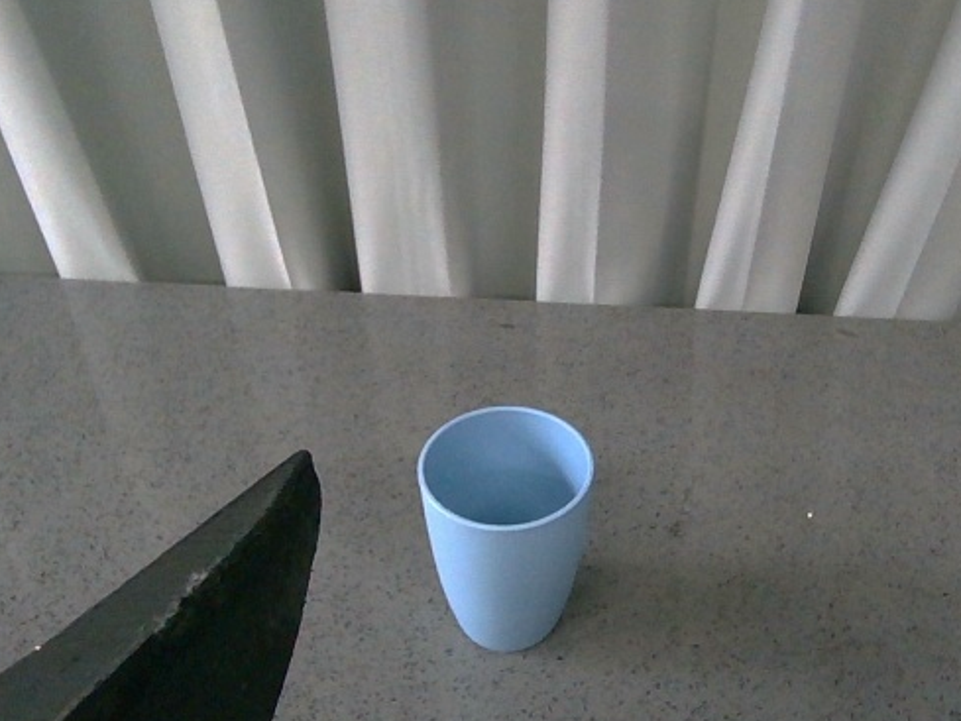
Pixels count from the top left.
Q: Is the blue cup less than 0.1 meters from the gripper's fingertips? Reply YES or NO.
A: NO.
